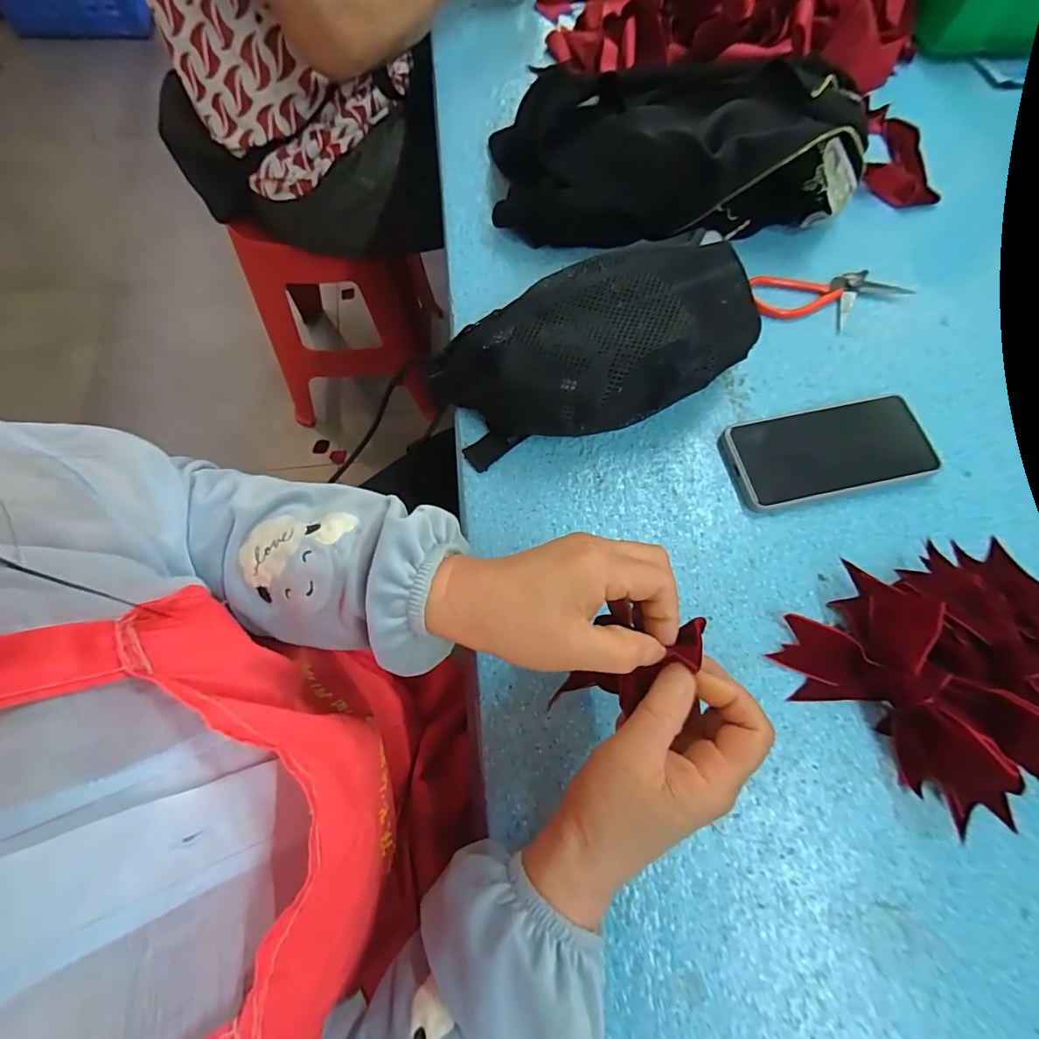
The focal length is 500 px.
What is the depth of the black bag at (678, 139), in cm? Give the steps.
Edges: (492, 161), (868, 144)
True size across the view ≈ 35.8 cm
Size in the image = √((868 - 492)² + (161 - 144)²) = 376 px
Depth = focal length × true size / size in the image = 500 × 35.8 / 376 = 47.6 cm
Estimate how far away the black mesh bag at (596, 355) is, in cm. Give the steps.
Edges: (436, 401), (743, 267)
True size across the view ≈ 26.1 cm
Size in the image = √((743 - 436)² + (401 - 267)²) = 335 px
Depth = focal length × true size / size in the image = 500 × 26.1 / 335 = 39.0 cm
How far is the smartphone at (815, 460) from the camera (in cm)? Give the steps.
Edges: (728, 472), (922, 428)
True size across the view ≈ 16.2 cm
Size in the image = √((922 - 728)² + (472 - 428)²) = 199 px
Depth = focal length × true size / size in the image = 500 × 16.2 / 199 = 40.7 cm
